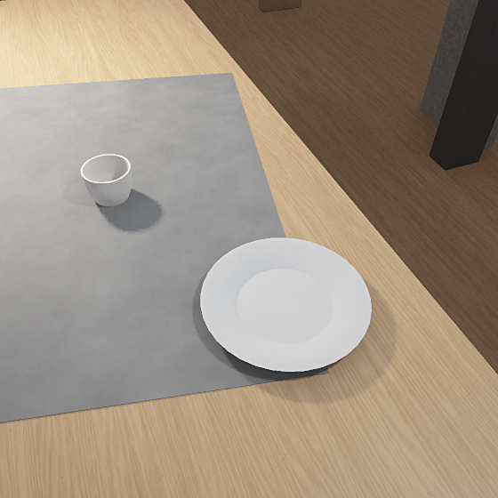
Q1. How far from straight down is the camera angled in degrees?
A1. 45°

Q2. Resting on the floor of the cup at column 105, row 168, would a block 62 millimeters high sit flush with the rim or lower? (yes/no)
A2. no

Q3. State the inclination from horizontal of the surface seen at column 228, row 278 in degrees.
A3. 16°

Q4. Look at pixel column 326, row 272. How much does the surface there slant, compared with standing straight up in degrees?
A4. 71°

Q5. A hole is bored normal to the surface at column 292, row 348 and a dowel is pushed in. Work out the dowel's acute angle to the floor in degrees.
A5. 68°

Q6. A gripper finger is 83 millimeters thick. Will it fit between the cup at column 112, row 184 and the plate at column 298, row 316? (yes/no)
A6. yes

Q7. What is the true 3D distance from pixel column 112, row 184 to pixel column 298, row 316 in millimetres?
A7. 302 millimeters

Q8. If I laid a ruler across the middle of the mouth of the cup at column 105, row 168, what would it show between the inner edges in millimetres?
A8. 61 millimeters

